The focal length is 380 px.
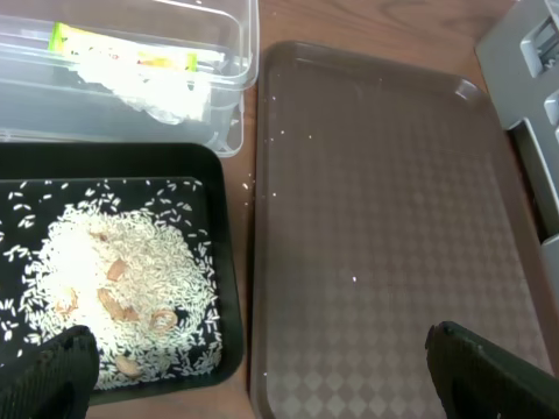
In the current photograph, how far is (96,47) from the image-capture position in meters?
0.34

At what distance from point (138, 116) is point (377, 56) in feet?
1.08

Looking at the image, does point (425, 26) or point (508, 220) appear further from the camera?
point (425, 26)

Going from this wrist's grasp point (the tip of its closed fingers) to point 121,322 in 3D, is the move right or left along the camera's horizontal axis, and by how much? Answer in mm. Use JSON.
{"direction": "left", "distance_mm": 111}

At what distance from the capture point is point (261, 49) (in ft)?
1.43

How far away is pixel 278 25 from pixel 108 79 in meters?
0.28

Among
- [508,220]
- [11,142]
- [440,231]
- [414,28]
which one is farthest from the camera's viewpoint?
[414,28]

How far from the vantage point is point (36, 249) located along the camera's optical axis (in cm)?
27.7

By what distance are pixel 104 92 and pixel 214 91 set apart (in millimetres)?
80

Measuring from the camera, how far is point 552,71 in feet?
1.43

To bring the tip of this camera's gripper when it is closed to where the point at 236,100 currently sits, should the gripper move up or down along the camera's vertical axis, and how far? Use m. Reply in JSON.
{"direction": "up", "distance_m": 0.116}

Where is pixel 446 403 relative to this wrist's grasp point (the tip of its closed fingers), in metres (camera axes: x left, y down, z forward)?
(-0.045, 0.012, -0.005)

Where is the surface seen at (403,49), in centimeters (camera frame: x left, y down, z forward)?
(-16.3, -21.2, 50.7)

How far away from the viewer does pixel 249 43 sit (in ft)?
0.94

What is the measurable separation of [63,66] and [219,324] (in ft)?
0.70

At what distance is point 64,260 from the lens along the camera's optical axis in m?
0.28

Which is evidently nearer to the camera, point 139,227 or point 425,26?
point 139,227

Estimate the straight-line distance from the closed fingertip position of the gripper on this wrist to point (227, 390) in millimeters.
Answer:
209

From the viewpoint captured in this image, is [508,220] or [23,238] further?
[508,220]

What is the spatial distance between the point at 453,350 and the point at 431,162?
377 mm

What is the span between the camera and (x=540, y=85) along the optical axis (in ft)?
1.47

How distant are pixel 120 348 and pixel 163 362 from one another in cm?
3.3

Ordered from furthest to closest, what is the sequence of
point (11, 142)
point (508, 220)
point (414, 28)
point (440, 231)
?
point (414, 28), point (508, 220), point (440, 231), point (11, 142)

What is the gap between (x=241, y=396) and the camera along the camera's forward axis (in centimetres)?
27.7

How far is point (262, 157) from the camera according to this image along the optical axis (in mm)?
370

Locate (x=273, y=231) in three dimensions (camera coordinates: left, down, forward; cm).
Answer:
(0.6, 1.9, 34.1)

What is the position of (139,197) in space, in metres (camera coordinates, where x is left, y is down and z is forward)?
(0.121, -0.010, 0.318)
